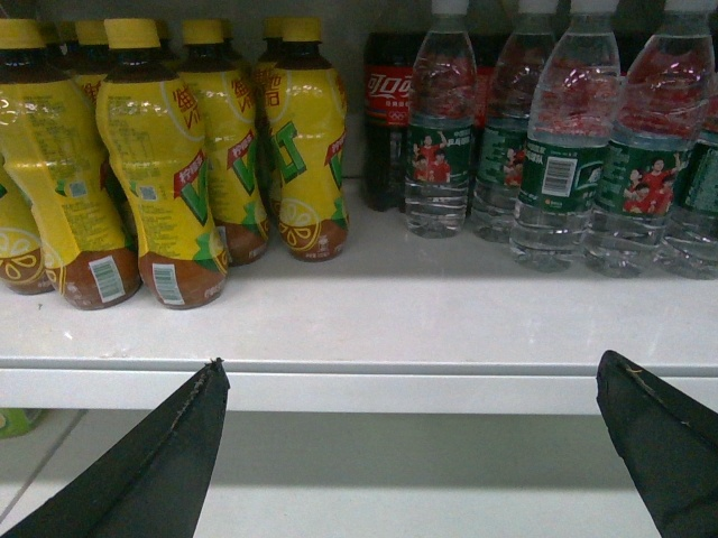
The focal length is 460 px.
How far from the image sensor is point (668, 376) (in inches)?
12.29

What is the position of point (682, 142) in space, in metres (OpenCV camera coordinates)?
(0.240, -0.105, 0.341)

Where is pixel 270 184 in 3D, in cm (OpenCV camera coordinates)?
(-9.0, -8.9, 42.0)

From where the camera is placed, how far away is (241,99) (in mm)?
359

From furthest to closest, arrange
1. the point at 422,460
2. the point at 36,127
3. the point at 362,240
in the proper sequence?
the point at 422,460, the point at 362,240, the point at 36,127

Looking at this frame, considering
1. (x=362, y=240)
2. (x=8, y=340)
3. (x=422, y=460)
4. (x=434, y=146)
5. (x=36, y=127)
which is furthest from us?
(x=422, y=460)

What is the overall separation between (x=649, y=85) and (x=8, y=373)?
503mm

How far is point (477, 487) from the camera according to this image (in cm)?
50.5

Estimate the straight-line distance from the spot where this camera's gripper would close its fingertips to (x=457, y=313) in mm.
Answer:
269

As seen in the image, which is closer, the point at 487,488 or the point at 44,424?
the point at 487,488

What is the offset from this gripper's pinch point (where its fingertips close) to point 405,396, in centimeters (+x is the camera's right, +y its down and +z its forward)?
(1.7, 5.7, 20.9)

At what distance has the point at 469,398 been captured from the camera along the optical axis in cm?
30.9

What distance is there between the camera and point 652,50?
0.330m

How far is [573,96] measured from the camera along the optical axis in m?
0.343

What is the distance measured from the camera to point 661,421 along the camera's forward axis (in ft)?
0.268

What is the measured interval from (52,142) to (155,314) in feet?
0.456

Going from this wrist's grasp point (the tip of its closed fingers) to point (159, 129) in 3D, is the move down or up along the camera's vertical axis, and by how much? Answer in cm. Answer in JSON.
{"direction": "up", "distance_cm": 12.0}

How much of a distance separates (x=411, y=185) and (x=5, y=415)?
54.9cm

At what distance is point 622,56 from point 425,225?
0.224 meters

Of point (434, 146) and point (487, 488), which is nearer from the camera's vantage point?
point (434, 146)

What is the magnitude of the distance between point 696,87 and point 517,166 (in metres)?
0.142

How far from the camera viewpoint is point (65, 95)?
0.296 metres

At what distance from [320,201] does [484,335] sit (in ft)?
0.595

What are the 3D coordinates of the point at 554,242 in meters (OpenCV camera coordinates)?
(0.165, -0.033, 0.399)

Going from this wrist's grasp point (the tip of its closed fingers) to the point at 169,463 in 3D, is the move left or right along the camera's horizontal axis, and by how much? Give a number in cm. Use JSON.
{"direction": "left", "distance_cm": 4.1}

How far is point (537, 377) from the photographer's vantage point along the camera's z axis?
30.4 cm

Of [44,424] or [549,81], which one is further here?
[44,424]
